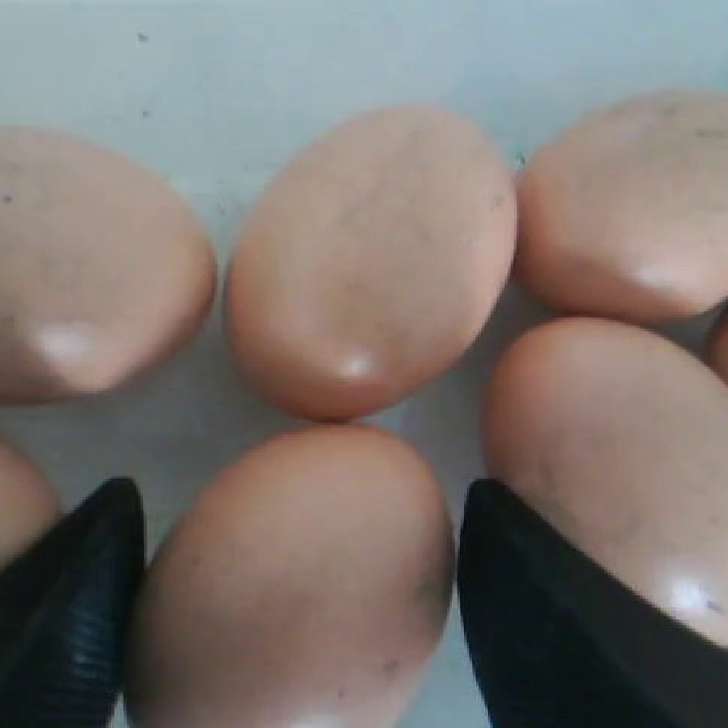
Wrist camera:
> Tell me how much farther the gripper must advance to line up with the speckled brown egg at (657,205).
15 millimetres
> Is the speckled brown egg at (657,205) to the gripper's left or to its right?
Right
